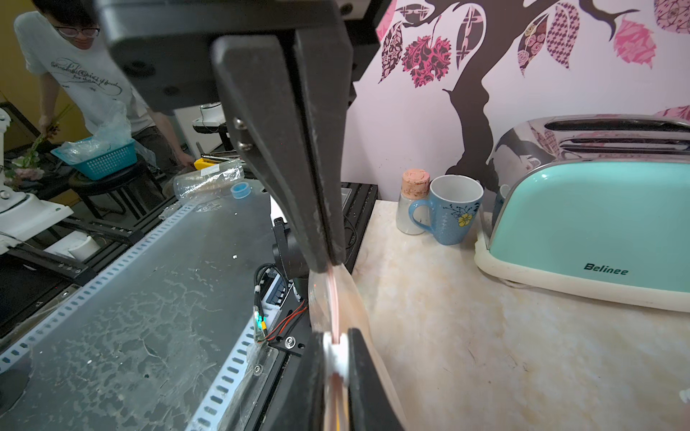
* **the toaster seen at (585, 208) or the blue mug seen at (454, 201) in front:** The toaster.
* **object width the blue mug seen at (454, 201):** 8cm.
